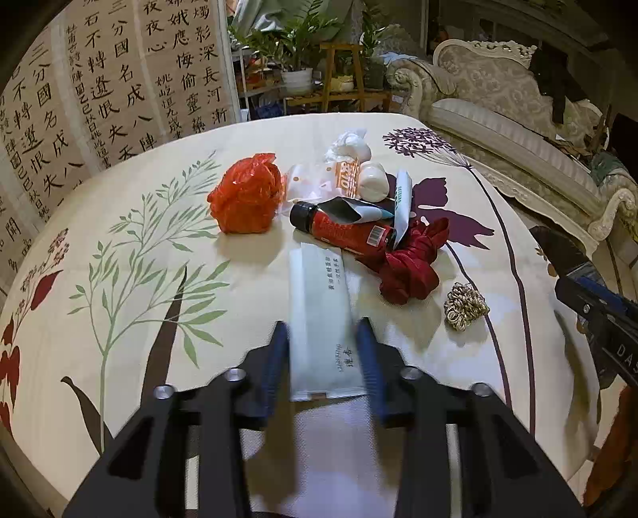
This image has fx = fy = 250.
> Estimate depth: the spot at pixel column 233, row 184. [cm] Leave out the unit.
15
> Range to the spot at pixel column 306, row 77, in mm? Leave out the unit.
884
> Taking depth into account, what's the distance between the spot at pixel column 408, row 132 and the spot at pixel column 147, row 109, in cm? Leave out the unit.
85
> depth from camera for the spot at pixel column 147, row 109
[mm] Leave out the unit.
552
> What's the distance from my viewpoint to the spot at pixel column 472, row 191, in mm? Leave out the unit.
205
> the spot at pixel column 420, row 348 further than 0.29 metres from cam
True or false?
false
